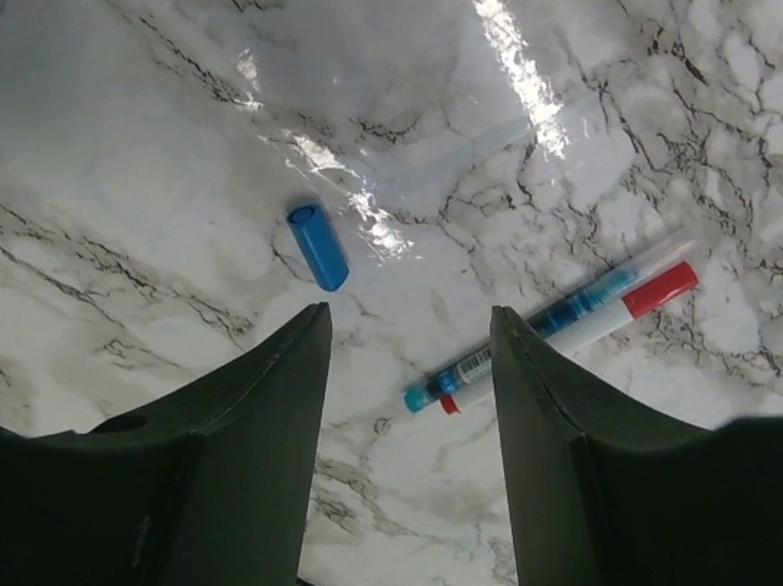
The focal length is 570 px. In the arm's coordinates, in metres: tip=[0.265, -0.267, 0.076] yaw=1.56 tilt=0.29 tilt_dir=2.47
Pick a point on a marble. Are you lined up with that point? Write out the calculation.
Marble: pixel (187, 71)
Going straight down, the gripper lands at: (384, 201)
Error right in the picture: about -0.054 m
Error up in the picture: about 0.049 m
Picture right, in the arm's axes = (cos(yaw), sin(yaw)) = (cos(1.56), sin(1.56)) = (0.011, 1.000)
Picture up, in the arm's axes = (-sin(yaw), cos(yaw)) = (-1.000, 0.011)
Move = error right * picture right + error up * picture up = -0.054 * (0.011, 1.000) + 0.049 * (-1.000, 0.011) = (-0.050, -0.053) m
New position = tip + move = (0.265, -0.267) + (-0.050, -0.053) = (0.215, -0.320) m
Length of the move = sqrt((-0.050)^2 + (-0.053)^2) = 0.073 m
Lined up (within 0.02 m)? 0.073 >= 0.02, so no
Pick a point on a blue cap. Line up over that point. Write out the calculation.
Blue cap: pixel (317, 246)
Going straight down, the gripper lands at: (384, 201)
Error right in the picture: about -0.024 m
Error up in the picture: about -0.009 m
Picture right, in the arm's axes = (cos(yaw), sin(yaw)) = (cos(1.56), sin(1.56)) = (0.011, 1.000)
Picture up, in the arm's axes = (-sin(yaw), cos(yaw)) = (-1.000, 0.011)
Move = error right * picture right + error up * picture up = -0.024 * (0.011, 1.000) + (-0.009) * (-1.000, 0.011) = (0.009, -0.024) m
New position = tip + move = (0.265, -0.267) + (0.009, -0.024) = (0.274, -0.291) m
Length of the move = sqrt(0.009^2 + (-0.024)^2) = 0.026 m
Lined up already (within 0.02 m)? 0.026 >= 0.02, so no
